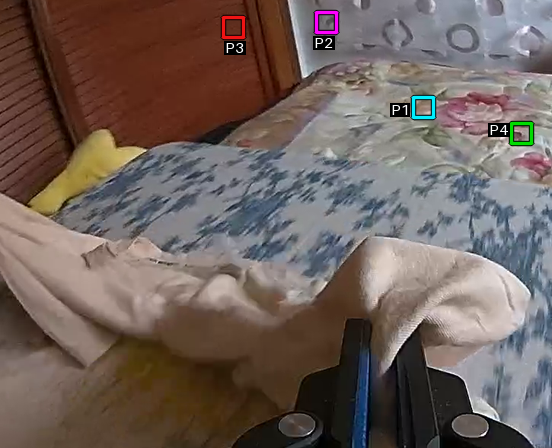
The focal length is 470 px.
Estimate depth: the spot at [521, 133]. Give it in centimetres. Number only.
97

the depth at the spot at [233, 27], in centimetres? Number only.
136

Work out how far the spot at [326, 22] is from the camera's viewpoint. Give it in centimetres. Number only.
228

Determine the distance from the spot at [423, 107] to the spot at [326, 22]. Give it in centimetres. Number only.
131

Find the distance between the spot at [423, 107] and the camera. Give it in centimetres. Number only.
119

